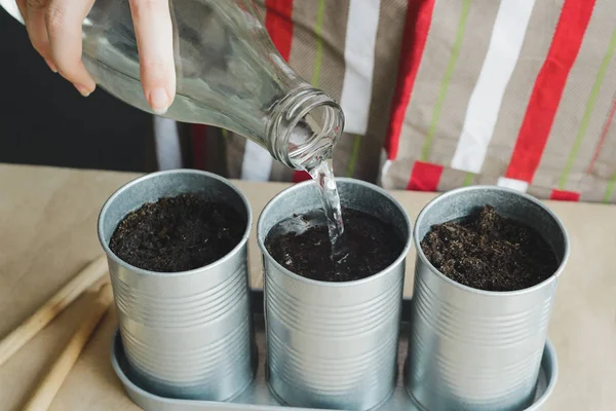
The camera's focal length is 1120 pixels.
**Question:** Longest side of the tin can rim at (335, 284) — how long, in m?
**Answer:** 0.086 m

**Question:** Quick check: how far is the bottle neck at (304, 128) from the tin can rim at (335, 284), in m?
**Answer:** 0.096 m

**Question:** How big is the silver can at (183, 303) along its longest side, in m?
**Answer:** 0.135 m

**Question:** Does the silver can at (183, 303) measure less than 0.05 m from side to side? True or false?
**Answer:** False

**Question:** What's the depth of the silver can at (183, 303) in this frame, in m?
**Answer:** 0.634 m

